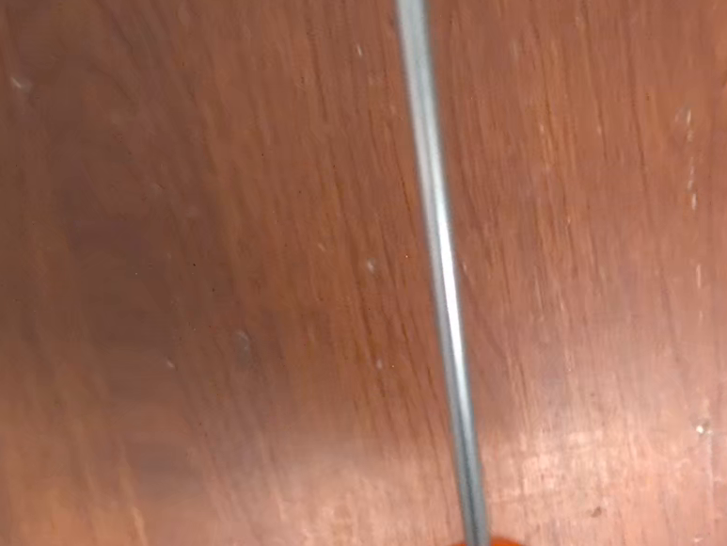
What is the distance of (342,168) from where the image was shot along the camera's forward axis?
0.173m

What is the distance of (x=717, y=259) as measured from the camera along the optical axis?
162mm

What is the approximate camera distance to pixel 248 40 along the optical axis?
0.173 meters

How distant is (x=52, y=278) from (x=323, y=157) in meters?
0.072

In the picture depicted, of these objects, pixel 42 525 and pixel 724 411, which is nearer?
pixel 724 411

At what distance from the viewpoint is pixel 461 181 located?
0.555ft

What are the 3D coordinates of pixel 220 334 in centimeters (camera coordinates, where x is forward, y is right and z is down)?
(17.9, -3.5, 1.6)

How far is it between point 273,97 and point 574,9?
0.079 meters

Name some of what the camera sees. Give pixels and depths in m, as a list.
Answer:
- tabletop (21, 256): 0.182 m

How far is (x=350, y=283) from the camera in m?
0.174

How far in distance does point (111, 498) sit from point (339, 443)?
61 mm

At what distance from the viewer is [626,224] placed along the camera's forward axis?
165mm

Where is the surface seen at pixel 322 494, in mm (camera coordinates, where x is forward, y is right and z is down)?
(179, -10, 58)

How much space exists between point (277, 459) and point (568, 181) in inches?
4.16

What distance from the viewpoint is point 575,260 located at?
0.548 feet

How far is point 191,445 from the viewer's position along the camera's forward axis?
7.15 inches
